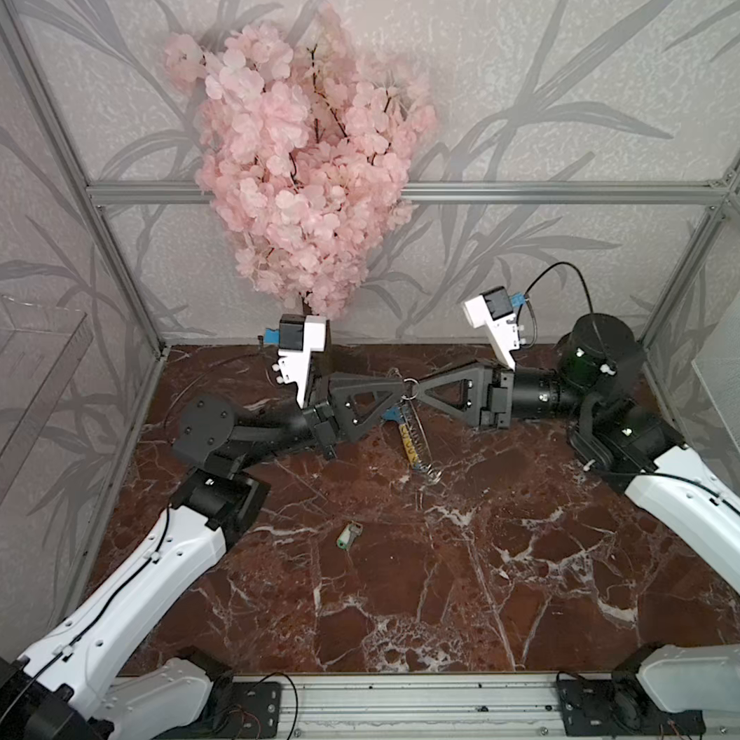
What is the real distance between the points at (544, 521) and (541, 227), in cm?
58.2
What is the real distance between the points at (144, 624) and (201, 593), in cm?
43.7
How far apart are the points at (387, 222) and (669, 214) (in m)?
0.596
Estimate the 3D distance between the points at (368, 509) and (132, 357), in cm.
66.1
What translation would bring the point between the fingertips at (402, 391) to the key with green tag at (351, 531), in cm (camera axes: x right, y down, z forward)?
-7.6, 25.6, 37.2
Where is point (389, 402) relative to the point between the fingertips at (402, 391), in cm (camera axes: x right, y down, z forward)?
-1.4, 1.2, -0.1
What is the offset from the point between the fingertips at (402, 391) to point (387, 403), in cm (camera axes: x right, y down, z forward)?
-1.6, 1.3, -0.1
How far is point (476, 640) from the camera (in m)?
0.814
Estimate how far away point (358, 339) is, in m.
1.266
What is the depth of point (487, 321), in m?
0.548
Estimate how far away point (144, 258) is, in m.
1.090
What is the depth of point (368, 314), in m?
1.215
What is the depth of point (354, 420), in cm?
55.5
